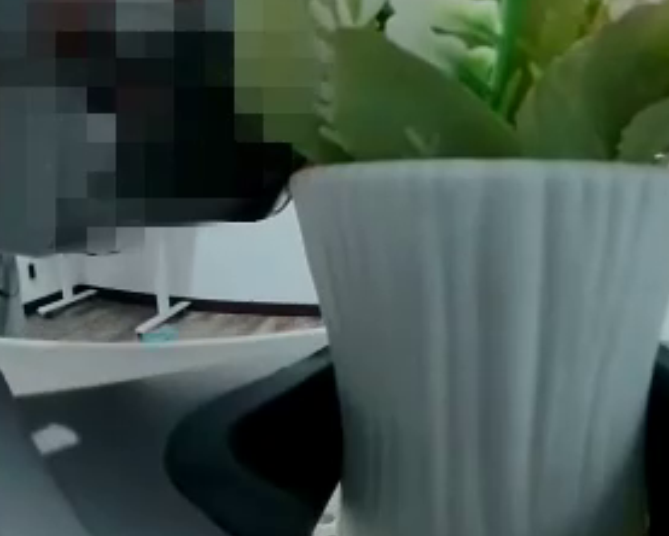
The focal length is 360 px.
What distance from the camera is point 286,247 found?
2.914 meters

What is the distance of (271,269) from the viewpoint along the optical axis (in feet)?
9.810

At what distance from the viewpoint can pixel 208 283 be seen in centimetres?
314.4

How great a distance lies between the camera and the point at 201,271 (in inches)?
123.16

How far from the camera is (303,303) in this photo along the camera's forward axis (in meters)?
3.015

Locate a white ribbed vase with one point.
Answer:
(496, 380)
